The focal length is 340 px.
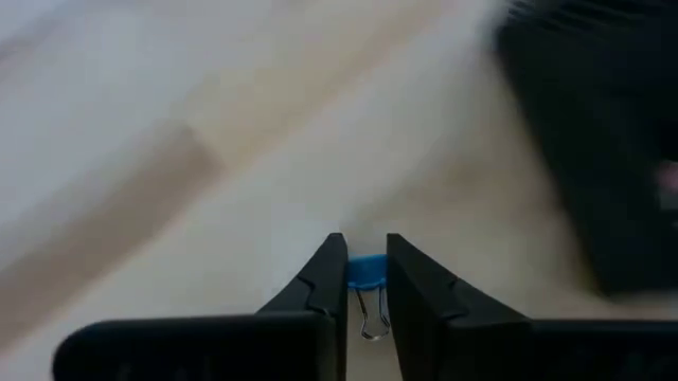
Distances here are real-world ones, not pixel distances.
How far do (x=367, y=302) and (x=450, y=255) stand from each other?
3.0 centimetres

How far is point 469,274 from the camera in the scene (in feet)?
0.343

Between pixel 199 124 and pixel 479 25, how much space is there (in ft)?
0.376

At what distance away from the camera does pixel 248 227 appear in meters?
0.114

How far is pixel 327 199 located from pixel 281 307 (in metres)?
0.055

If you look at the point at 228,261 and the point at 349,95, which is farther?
the point at 349,95

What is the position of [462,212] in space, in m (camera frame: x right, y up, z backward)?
(0.039, -0.006, -0.111)

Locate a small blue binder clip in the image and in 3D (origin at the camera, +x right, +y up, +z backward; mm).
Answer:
[367, 271], at (8, -23, -102)

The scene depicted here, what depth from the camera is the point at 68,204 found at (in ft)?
0.405

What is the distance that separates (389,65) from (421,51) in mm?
14

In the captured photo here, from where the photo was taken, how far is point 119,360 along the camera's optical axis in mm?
35

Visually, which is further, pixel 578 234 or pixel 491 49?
pixel 491 49

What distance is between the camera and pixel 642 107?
0.106 meters

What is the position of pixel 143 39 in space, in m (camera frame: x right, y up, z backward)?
(-0.084, 0.066, -0.145)

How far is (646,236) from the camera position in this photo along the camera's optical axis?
0.099m

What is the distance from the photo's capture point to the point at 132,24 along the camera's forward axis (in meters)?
0.148

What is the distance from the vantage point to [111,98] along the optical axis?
0.448ft

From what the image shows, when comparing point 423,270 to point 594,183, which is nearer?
point 423,270
